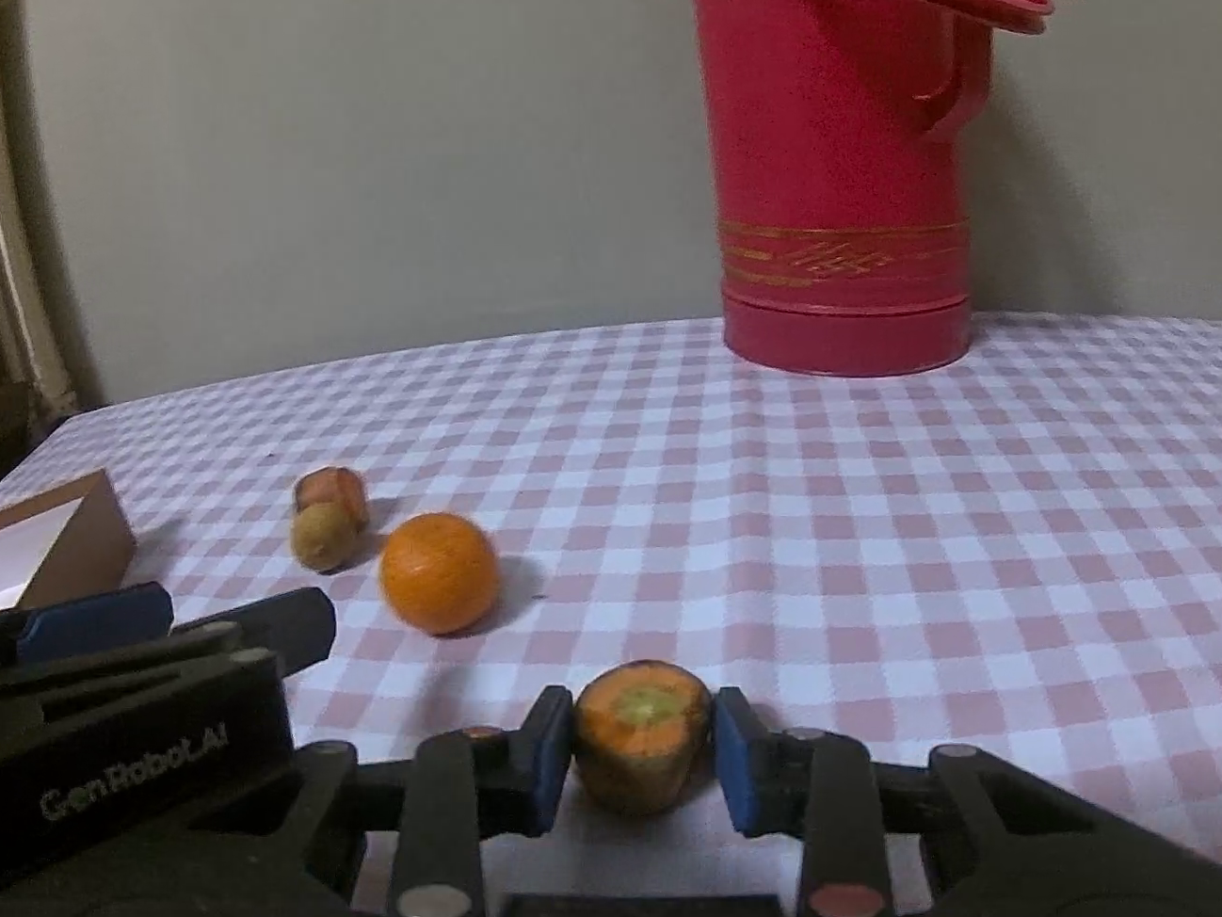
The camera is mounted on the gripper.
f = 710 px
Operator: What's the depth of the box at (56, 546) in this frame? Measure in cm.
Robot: 21.0
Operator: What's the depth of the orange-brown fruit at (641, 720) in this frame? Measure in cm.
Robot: 13.0
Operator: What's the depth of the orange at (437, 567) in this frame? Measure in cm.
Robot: 19.9
